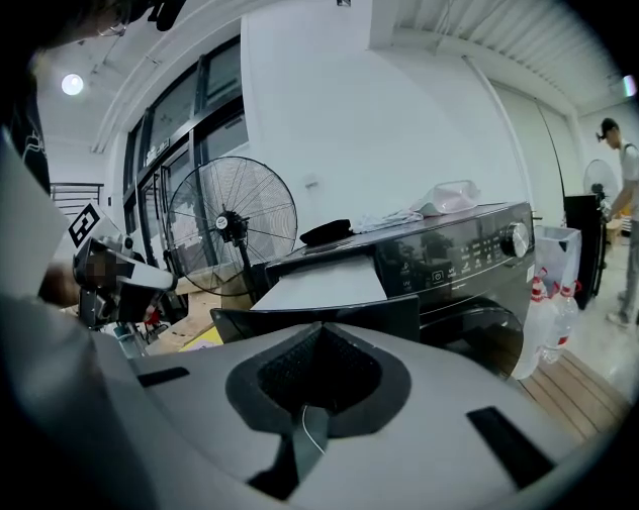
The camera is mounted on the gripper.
The washing machine at pixel column 454, row 265 appears at a camera distance of 194 millimeters.
The camera is separated from point column 192, row 187 by 1411 millimeters.
Point column 199, row 170 has a depth from the camera of 1409 millimeters.
Comparing how far point column 357, row 166 and point column 203, row 149 are from the camera, the nearer is point column 357, row 166.
Measured in 3D, the distance from point column 260, row 206 to the washing machine at pixel column 454, row 265 is 951 millimeters.
The camera sees point column 260, row 206 at a depth of 881 millimeters.
A string stretched from point column 192, row 187 to point column 199, row 170 would measure 225 millimeters.
